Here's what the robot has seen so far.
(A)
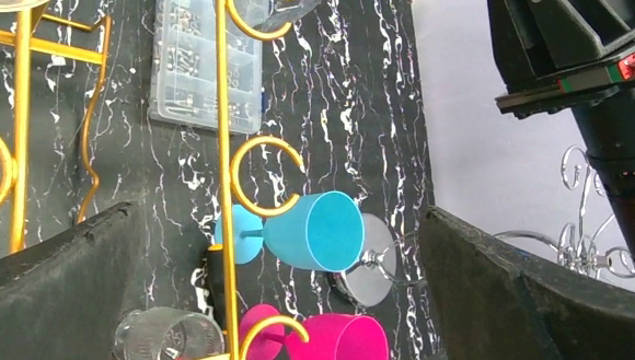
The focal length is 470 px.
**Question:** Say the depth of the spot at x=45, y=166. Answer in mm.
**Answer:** The spot at x=45, y=166 appears at a camera distance of 442mm.

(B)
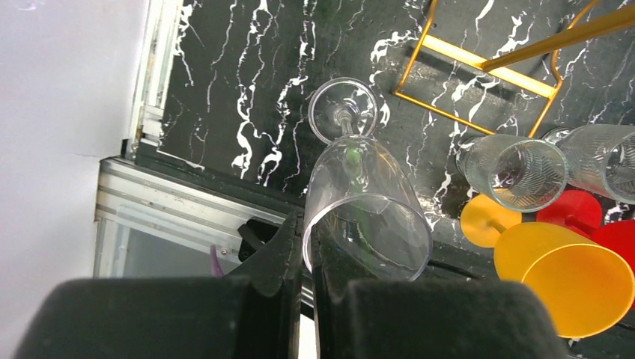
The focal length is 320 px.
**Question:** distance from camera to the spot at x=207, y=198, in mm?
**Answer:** The camera is separated from the spot at x=207, y=198 by 455mm.

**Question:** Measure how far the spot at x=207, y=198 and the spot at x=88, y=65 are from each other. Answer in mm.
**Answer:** distance from the spot at x=207, y=198 to the spot at x=88, y=65 is roughly 212mm

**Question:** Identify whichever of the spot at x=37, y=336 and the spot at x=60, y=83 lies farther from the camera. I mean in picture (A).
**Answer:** Given the spot at x=37, y=336 and the spot at x=60, y=83, the farther one from the lens is the spot at x=60, y=83.

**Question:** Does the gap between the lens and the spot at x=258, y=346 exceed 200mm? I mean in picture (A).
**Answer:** Yes

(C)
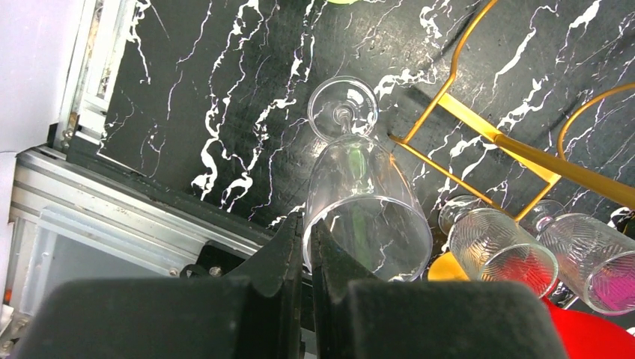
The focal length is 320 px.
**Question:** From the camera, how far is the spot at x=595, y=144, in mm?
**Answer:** The spot at x=595, y=144 sits 344mm from the camera.

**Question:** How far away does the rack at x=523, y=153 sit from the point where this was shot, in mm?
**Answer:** The camera is separated from the rack at x=523, y=153 by 255mm.

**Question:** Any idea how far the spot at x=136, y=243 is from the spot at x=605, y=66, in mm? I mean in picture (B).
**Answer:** The estimated distance from the spot at x=605, y=66 to the spot at x=136, y=243 is 646mm.

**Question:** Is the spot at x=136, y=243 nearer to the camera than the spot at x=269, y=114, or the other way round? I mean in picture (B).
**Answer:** Of the spot at x=269, y=114 and the spot at x=136, y=243, the one in front from the camera's view is the spot at x=269, y=114.

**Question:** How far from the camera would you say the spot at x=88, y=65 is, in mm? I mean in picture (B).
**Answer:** The distance between the lens and the spot at x=88, y=65 is 375mm.

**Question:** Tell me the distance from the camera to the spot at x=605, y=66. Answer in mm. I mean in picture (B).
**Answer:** Measured from the camera, the spot at x=605, y=66 is 358mm away.

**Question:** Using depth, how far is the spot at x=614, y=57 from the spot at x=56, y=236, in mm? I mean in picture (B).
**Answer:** Measured point to point, the spot at x=614, y=57 and the spot at x=56, y=236 are 698mm apart.

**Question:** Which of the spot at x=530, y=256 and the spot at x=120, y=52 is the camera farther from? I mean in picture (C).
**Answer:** Comparing the spot at x=530, y=256 with the spot at x=120, y=52, the object at greater depth is the spot at x=120, y=52.

